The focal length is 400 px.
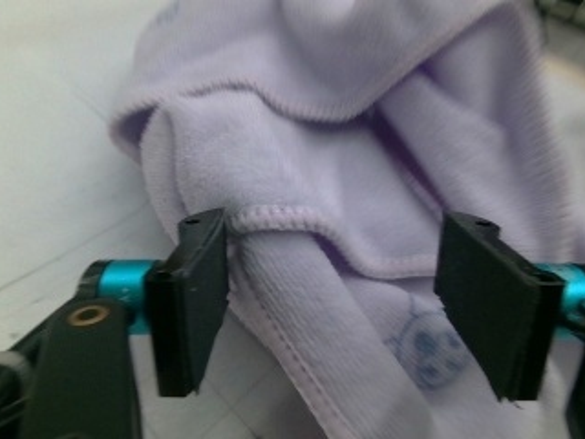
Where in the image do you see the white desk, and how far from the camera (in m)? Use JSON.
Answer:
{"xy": [8, 138], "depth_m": 0.177}

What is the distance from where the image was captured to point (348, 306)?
85 millimetres

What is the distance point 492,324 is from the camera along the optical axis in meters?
0.073

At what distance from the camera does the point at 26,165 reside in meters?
0.168

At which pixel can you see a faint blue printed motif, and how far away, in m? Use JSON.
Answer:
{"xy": [428, 348], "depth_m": 0.090}

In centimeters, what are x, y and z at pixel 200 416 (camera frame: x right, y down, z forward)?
(-2.7, 5.7, 11.4)

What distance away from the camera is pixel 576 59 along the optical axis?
2.161 meters

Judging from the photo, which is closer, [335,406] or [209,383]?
[335,406]

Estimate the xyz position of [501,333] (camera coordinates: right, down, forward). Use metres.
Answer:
(0.038, 0.021, 0.071)

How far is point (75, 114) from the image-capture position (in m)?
0.196

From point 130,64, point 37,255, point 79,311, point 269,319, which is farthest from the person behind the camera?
point 130,64

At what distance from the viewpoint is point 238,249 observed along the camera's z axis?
9.1cm

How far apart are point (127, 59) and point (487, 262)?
0.237 m

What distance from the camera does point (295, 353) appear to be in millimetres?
82

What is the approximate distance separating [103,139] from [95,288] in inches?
5.29

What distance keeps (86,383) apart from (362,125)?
117 millimetres

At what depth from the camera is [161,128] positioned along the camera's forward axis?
10.8 cm

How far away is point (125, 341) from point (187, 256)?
0.064ft
